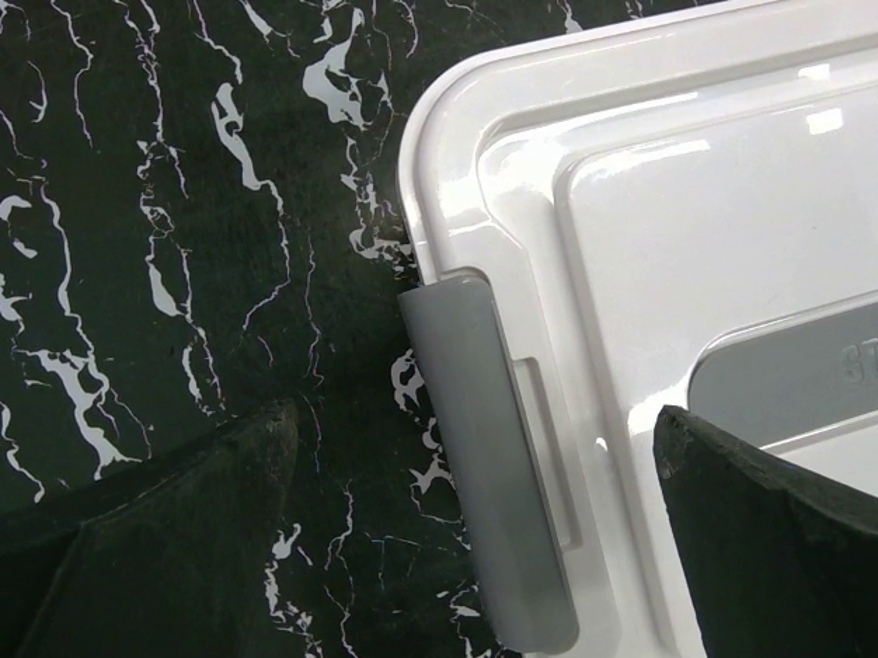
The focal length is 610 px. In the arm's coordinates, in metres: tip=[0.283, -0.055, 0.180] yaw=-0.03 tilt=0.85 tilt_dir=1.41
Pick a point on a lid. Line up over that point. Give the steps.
Lid: at (752, 190)
Going straight down, the gripper lands at: (468, 409)
Gap right in the picture ≈ 0.080 m
Gap up in the picture ≈ 0.060 m
Picture right, in the arm's axes = (cos(yaw), sin(yaw)) = (cos(-0.03), sin(-0.03)) = (1.000, -0.030)
Picture up, in the arm's axes = (-sin(yaw), cos(yaw)) = (0.030, 1.000)
Move = gap right × picture right + gap up × picture up = 0.080 × (1.000, -0.030) + 0.060 × (0.030, 1.000) = (0.082, 0.058) m
Goal = tip + move = (0.283, -0.055) + (0.082, 0.058) = (0.365, 0.003) m
Length of the move = √(0.082² + 0.058²) = 0.100 m
Already lined up (within 0.02 m)? 0.100 ≥ 0.02, so no
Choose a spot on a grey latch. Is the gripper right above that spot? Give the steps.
Grey latch: at (450, 314)
Going straight down, the gripper lands at: (468, 409)
Gap right in the picture ≈ -0.005 m
Gap up in the picture ≈ 0.025 m
Picture right, in the arm's axes = (cos(yaw), sin(yaw)) = (cos(-0.03), sin(-0.03)) = (1.000, -0.030)
Picture up, in the arm's axes = (-sin(yaw), cos(yaw)) = (0.030, 1.000)
Move = gap right × picture right + gap up × picture up = -0.005 × (1.000, -0.030) + 0.025 × (0.030, 1.000) = (-0.004, 0.025) m
Goal = tip + move = (0.283, -0.055) + (-0.004, 0.025) = (0.279, -0.030) m
Length of the move = √((-0.004)² + 0.025²) = 0.025 m
Lined up (within 0.02 m)? 0.025 ≥ 0.02, so no
